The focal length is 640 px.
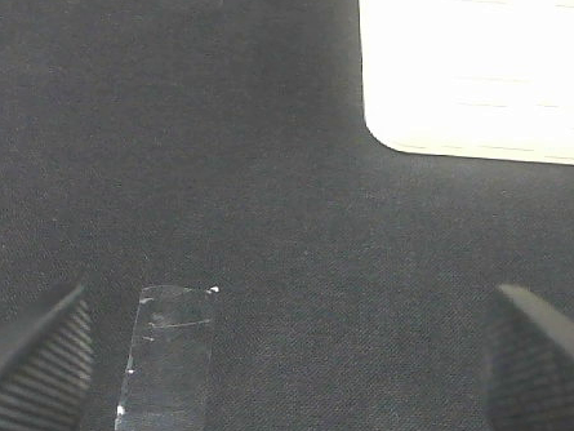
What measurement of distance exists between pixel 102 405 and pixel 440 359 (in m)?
0.19

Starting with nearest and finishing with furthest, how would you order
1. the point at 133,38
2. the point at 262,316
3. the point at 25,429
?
the point at 25,429
the point at 262,316
the point at 133,38

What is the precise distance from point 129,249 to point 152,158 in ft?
0.25

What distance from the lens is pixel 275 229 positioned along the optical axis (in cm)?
42.4

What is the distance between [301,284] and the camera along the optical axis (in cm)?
40.2

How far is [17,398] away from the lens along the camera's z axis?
92 mm

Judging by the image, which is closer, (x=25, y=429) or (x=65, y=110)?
(x=25, y=429)

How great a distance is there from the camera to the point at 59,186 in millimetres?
431

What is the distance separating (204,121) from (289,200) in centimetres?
9.3

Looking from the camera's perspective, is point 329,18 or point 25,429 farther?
point 329,18

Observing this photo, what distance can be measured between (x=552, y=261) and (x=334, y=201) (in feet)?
0.48

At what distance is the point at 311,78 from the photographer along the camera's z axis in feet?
1.67

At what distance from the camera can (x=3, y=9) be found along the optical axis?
1.737 feet

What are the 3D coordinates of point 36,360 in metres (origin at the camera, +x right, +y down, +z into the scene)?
(-0.037, 0.021, 0.097)

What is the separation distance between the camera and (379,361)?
0.38 meters

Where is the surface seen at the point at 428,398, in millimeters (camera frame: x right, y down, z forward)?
(78, 100, 368)

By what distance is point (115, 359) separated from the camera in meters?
0.37

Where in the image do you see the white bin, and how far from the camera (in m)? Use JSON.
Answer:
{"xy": [519, 34], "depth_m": 0.372}
